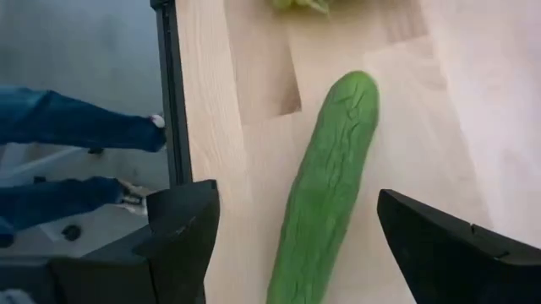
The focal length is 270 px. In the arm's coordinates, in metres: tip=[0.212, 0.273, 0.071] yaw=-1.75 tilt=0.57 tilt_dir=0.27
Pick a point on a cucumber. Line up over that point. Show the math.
Cucumber: at (325, 186)
Where the gripper would land: (312, 198)
Offset right in the image ≈ 0.008 m
Offset up in the image ≈ 0.007 m
Image right, in the arm's axes = (cos(yaw), sin(yaw)) = (cos(-1.75), sin(-1.75)) = (-0.178, -0.984)
Image up, in the arm's axes = (-sin(yaw), cos(yaw)) = (0.984, -0.178)
Move = offset right · image right + offset up · image up = 0.008 · (-0.178, -0.984) + 0.007 · (0.984, -0.178) = (0.005, -0.009) m
Target = tip + move = (0.212, 0.273) + (0.005, -0.009) = (0.217, 0.264) m
Length of the move = √(0.005² + (-0.009)²) = 0.010 m
Already lined up (within 0.02 m)? 0.010 < 0.02, so yes
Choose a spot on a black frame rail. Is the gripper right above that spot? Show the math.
Black frame rail: at (170, 84)
Where the gripper would land: (312, 198)
Offset right in the image ≈ -0.122 m
Offset up in the image ≈ 0.093 m
Image right, in the arm's axes = (cos(yaw), sin(yaw)) = (cos(-1.75), sin(-1.75)) = (-0.178, -0.984)
Image up, in the arm's axes = (-sin(yaw), cos(yaw)) = (0.984, -0.178)
Move = offset right · image right + offset up · image up = -0.122 · (-0.178, -0.984) + 0.093 · (0.984, -0.178) = (0.113, 0.103) m
Target = tip + move = (0.212, 0.273) + (0.113, 0.103) = (0.325, 0.376) m
Length of the move = √(0.113² + 0.103²) = 0.153 m
Lined up (within 0.02 m)? 0.153 ≥ 0.02, so no
